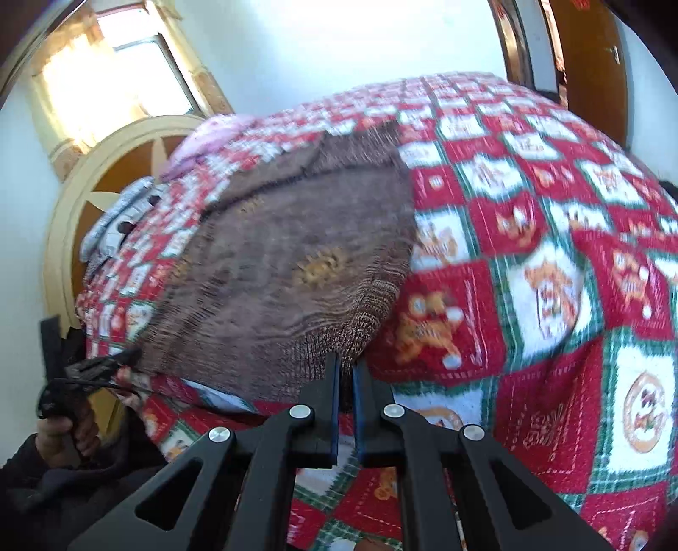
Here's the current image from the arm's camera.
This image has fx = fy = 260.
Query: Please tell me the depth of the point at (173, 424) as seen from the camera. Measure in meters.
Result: 0.211
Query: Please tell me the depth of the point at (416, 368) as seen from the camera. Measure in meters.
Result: 0.151
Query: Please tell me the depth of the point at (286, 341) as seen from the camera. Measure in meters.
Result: 0.181
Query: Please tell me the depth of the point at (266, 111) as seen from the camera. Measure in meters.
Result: 2.035
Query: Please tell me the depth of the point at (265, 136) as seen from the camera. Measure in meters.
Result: 0.866
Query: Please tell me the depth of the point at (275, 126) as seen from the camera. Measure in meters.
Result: 0.988
